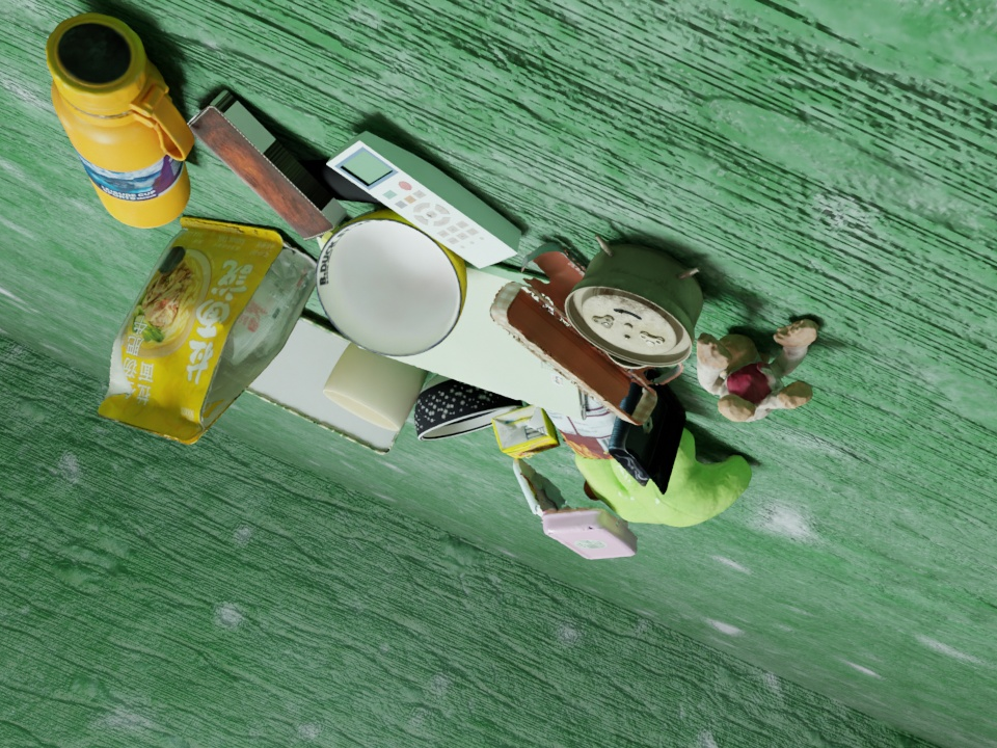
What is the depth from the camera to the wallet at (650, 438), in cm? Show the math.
Edge pixels: (664, 384), (637, 481)
Actual size across the line of sight ≈ 9.3 cm
Size in the image = √((664 − 637)² + (481 − 384)²) = 101 px
Focal length ≈ 950 px
Depth = focal length × actual size / size in the image = 950 × 9.3 / 101 = 87.5 cm
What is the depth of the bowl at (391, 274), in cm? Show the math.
Edge pixels: (316, 283), (467, 283)
Actual size across the line of sight ≈ 12.0 cm
Size in the image = 467 − 316 = 151 px
Depth = focal length × actual size / size in the image = 950 × 12.0 / 151 = 75.5 cm
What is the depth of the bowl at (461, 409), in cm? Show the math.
Edge pixels: (414, 425), (522, 402)
Actual size across the line of sight ≈ 12.2 cm
Size in the image = √((522 − 414)² + (425 − 402)²) = 110 px
Depth = focal length × actual size / size in the image = 950 × 12.2 / 110 = 105.4 cm
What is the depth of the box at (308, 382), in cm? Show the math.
Edge pixels: (260, 374), (395, 442)
Actual size across the line of sight ≈ 18.5 cm
Size in the image = √((395 − 260)² + (442 − 374)²) = 151 px
Depth = focal length × actual size / size in the image = 950 × 18.5 / 151 = 116.4 cm
